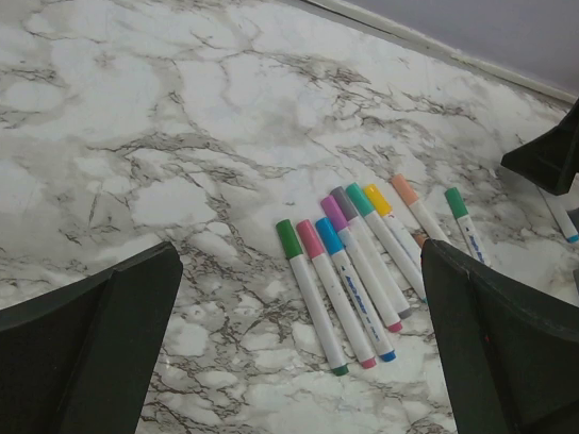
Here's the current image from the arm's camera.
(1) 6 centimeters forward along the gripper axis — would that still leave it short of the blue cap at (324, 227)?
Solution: yes
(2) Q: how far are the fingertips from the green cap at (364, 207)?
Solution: about 22.0 centimeters
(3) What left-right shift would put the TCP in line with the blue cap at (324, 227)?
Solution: 1.2 centimeters right
